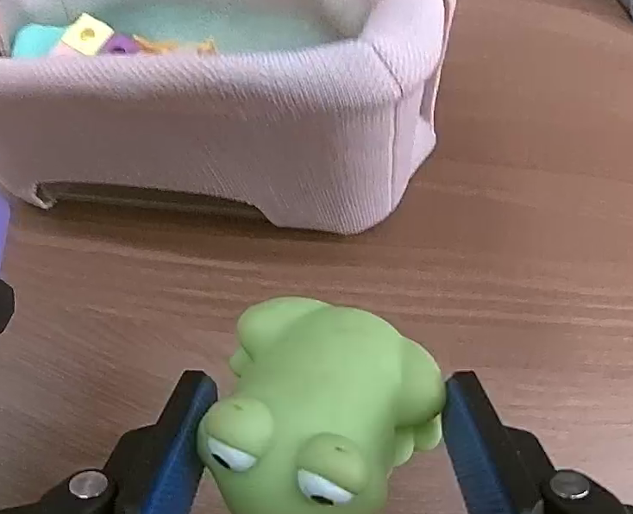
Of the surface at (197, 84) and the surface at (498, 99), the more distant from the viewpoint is the surface at (498, 99).
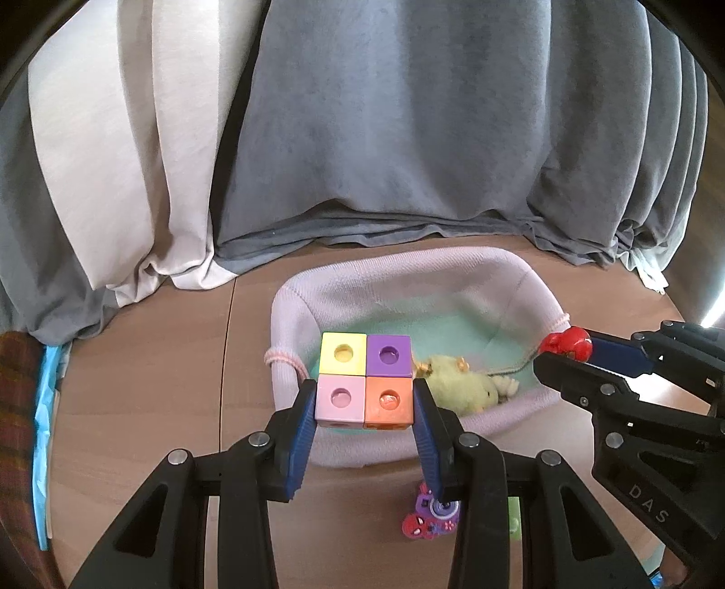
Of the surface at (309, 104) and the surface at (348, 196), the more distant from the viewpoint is the surface at (348, 196).
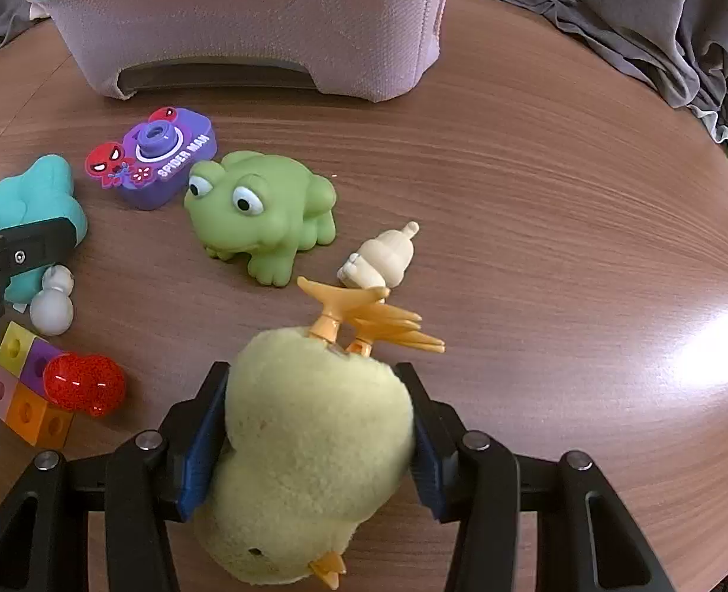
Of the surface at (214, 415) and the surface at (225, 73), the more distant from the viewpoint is the surface at (225, 73).
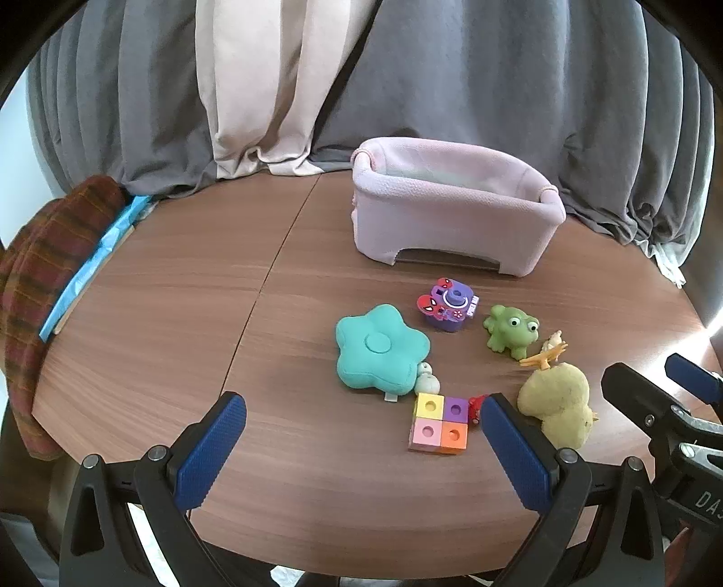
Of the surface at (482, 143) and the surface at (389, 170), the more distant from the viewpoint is the surface at (482, 143).
